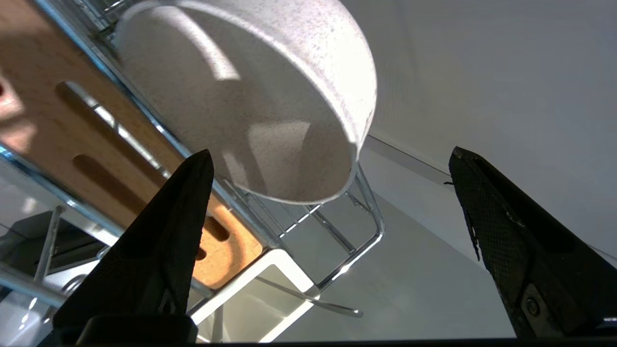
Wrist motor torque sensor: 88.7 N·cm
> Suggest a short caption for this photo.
Speckled bowl in a wire dish rack
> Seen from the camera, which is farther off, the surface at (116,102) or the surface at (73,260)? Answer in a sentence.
As for the surface at (116,102) and the surface at (73,260), the farther away is the surface at (73,260).
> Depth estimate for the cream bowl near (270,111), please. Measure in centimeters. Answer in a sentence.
The camera is separated from the cream bowl near (270,111) by 18.3 centimeters.
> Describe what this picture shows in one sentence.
A speckled off-white bowl sits in a metal wire rack beside a brown slotted board, with dark gripper fingers at the edges of the view.
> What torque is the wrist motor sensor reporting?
88.7 N·cm
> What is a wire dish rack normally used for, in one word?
Drying
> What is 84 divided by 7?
12
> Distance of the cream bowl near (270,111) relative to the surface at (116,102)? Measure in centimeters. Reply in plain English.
Straight-line distance, the surface at (116,102) to the cream bowl near (270,111): 7.8 centimeters.
